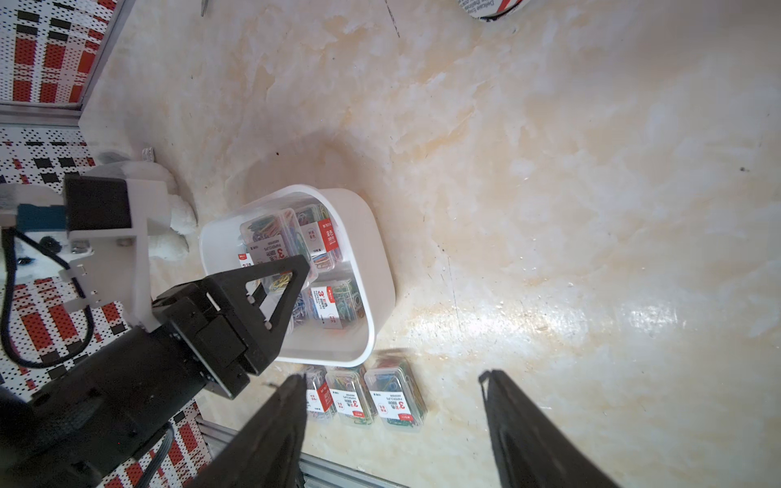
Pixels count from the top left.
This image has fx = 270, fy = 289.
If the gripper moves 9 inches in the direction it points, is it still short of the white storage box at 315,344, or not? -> No
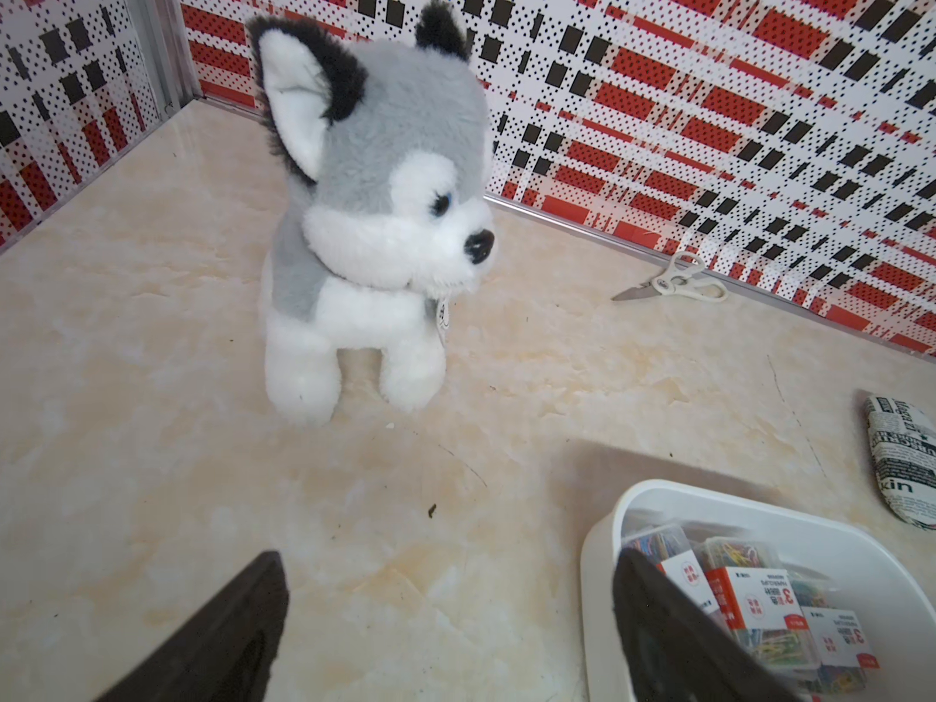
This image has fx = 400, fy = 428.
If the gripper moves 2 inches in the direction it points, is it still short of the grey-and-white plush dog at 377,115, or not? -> Yes
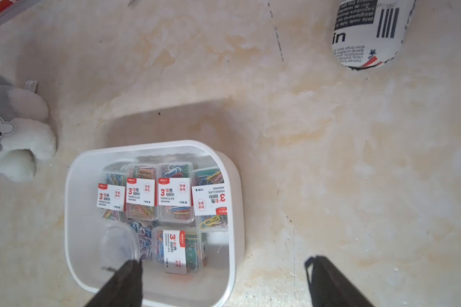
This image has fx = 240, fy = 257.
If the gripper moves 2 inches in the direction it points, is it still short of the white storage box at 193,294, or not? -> Yes
